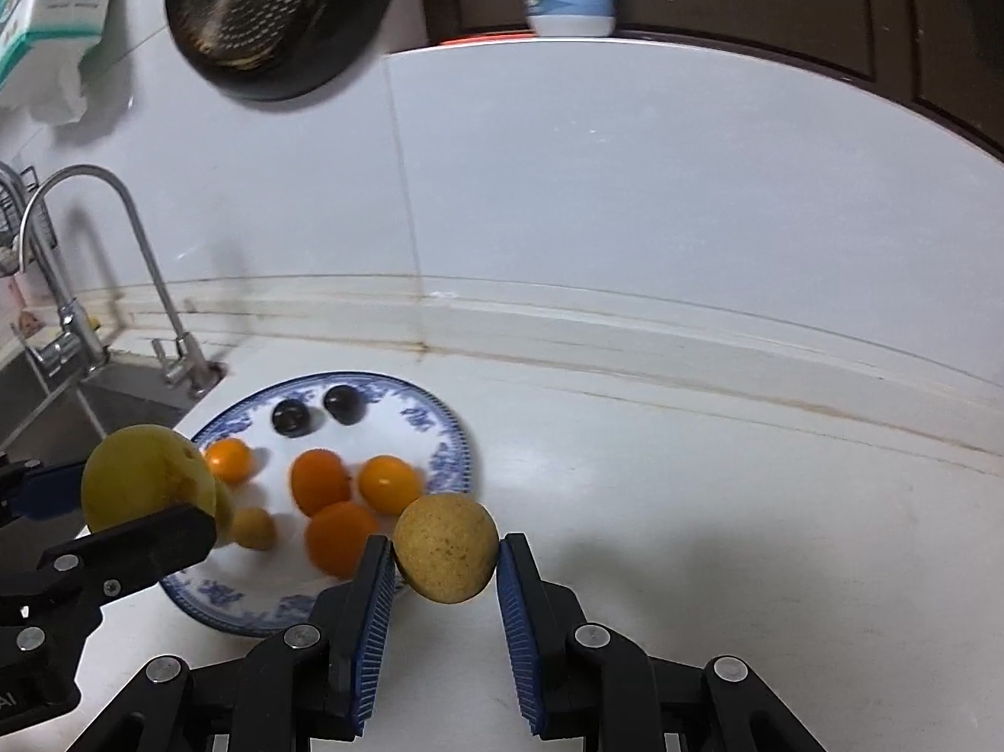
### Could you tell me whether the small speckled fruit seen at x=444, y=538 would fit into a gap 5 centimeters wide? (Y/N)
Y.

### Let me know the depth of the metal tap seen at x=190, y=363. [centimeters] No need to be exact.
41 centimeters.

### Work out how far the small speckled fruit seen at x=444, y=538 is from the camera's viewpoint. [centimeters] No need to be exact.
11 centimeters.

